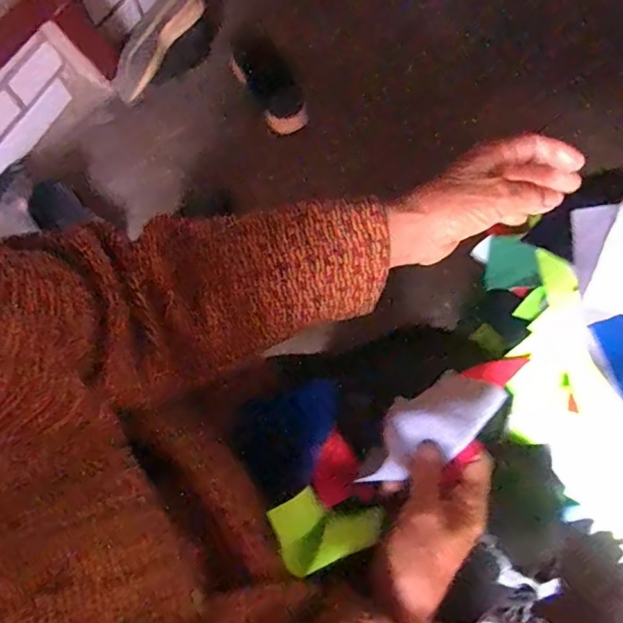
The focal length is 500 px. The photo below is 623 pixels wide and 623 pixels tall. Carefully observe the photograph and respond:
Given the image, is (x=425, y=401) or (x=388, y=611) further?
(x=425, y=401)

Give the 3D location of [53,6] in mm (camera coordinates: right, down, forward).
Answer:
(-413, -490, 805)

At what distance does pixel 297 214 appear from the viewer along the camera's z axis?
33.4cm

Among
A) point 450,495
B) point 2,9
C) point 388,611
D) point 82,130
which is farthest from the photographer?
point 82,130

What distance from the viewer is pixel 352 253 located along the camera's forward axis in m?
0.327

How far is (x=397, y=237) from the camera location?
1.092 ft

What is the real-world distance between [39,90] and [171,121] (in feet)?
0.887

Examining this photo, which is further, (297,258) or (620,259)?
(620,259)

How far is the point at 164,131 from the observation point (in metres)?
1.126

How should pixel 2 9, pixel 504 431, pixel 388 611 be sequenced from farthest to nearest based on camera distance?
pixel 2 9
pixel 504 431
pixel 388 611

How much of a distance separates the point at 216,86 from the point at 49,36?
0.340 m

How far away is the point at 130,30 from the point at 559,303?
1077 millimetres

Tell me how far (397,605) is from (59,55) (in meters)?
1.037

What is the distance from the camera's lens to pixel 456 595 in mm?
386

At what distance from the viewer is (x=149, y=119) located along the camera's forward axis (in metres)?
1.097

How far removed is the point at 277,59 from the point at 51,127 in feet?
1.627

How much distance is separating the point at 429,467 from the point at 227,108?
100.4 centimetres

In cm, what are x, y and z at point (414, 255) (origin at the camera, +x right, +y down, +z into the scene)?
(7.1, -3.9, 34.6)

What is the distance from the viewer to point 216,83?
1.117 metres

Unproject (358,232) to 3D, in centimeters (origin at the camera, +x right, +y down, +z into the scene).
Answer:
(3.1, -5.1, 32.6)

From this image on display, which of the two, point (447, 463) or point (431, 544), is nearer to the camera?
point (431, 544)

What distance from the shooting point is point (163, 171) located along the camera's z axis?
1.157m

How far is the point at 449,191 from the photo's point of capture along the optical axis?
0.325 m
